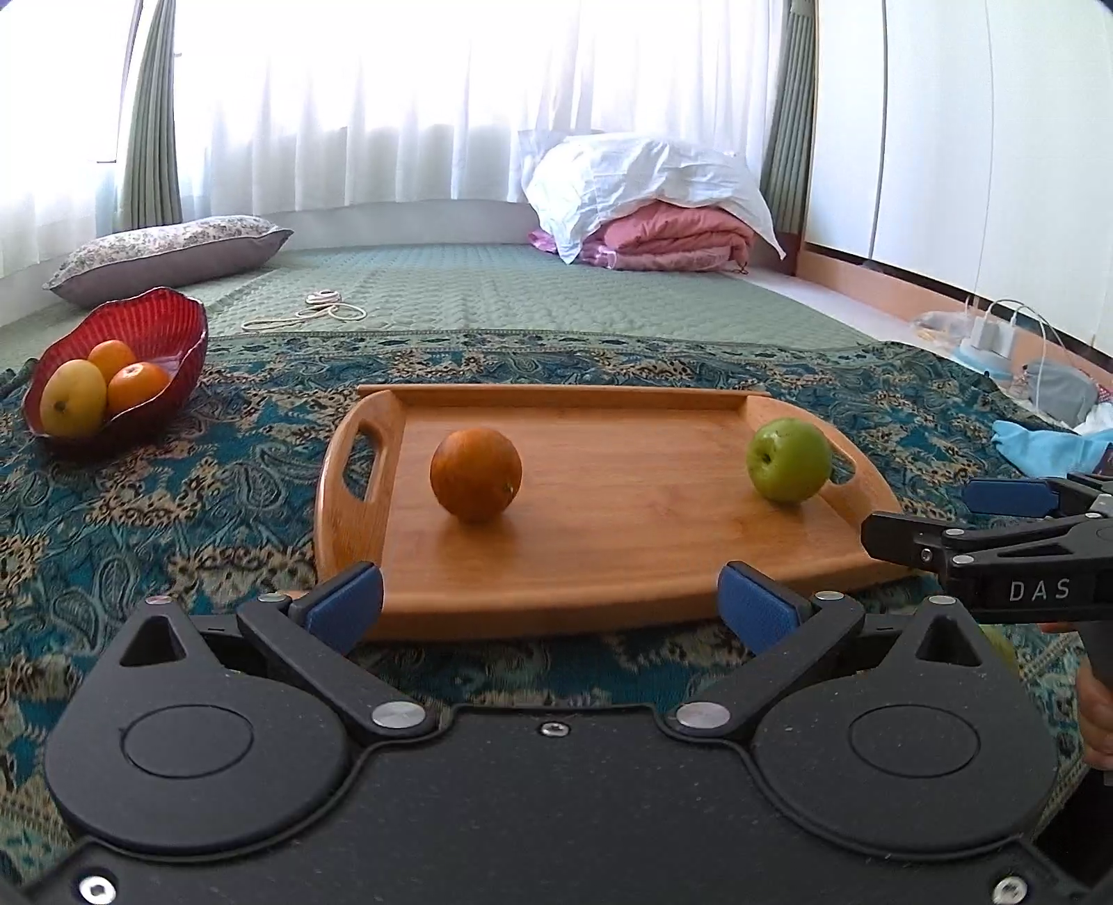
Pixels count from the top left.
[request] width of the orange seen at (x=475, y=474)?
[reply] 4.9 cm
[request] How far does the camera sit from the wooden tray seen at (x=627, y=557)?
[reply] 27.5 cm
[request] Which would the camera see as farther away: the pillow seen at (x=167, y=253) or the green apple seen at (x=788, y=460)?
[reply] the pillow
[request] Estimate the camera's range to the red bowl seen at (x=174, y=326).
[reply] 42.5 cm
